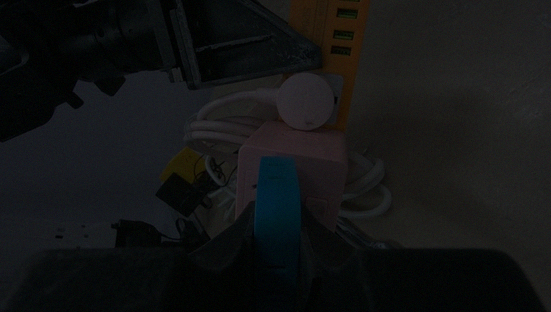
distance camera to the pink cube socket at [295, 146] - 159 mm.
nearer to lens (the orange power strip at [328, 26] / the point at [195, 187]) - The orange power strip at [328, 26].
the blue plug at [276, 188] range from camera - 109 mm.
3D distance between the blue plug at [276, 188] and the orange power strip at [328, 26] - 117 mm.
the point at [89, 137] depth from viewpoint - 614 mm.
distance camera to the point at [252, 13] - 174 mm.
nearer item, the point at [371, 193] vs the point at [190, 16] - The point at [190, 16].
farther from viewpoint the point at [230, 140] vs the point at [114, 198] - The point at [114, 198].
